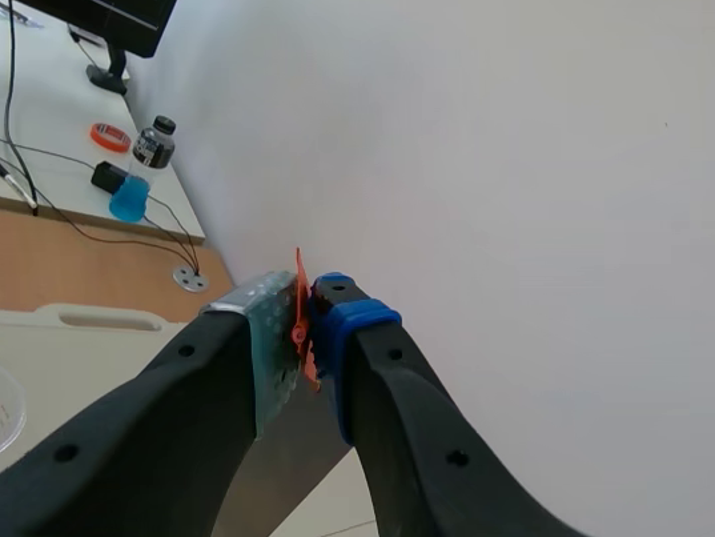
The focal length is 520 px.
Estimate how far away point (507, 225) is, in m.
0.682
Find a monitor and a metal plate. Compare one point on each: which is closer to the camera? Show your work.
Monitor: at (123, 3), depth ≈ 121.5 cm
Metal plate: at (193, 283), depth ≈ 102.6 cm
Comparison: 102.6 < 121.5
Closer to the camera: metal plate
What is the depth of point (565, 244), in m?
0.627
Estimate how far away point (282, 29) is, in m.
1.077
